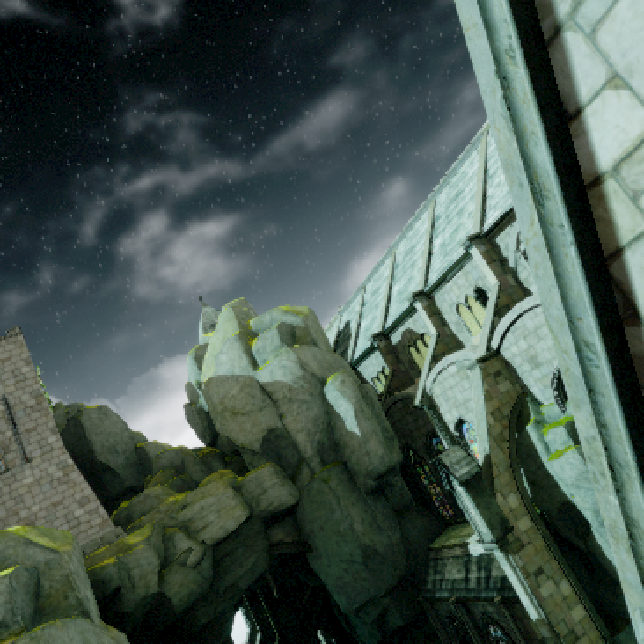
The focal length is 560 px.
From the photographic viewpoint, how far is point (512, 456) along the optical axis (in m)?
22.0

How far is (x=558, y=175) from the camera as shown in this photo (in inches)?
105

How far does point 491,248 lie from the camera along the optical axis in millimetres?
26415

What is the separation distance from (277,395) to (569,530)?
15054 millimetres

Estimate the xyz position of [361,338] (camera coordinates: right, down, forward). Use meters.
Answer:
(3.05, 1.08, 42.11)

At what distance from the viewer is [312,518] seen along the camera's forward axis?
2866 cm

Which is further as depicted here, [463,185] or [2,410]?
[463,185]

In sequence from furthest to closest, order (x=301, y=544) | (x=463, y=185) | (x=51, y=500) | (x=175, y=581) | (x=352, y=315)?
(x=352, y=315)
(x=463, y=185)
(x=301, y=544)
(x=51, y=500)
(x=175, y=581)

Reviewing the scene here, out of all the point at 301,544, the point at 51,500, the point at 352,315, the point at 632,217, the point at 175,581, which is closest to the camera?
the point at 632,217

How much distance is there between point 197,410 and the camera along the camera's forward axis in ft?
135

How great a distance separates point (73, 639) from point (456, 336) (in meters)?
22.0

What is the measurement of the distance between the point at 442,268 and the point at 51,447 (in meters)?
21.7

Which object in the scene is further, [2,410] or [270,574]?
[270,574]

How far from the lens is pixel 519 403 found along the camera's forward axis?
75.7 feet

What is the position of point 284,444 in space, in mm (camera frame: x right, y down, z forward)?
(-1926, 6343, 30422)

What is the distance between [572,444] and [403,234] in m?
21.2

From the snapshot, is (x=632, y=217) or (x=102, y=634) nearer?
(x=632, y=217)

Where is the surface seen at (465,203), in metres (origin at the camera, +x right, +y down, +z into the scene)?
(7.88, -6.58, 30.11)

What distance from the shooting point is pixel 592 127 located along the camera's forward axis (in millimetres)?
2604

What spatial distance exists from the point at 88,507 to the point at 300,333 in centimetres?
1350

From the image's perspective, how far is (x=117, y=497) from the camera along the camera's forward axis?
37322mm

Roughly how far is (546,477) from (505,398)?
10.8ft

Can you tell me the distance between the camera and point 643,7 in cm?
223
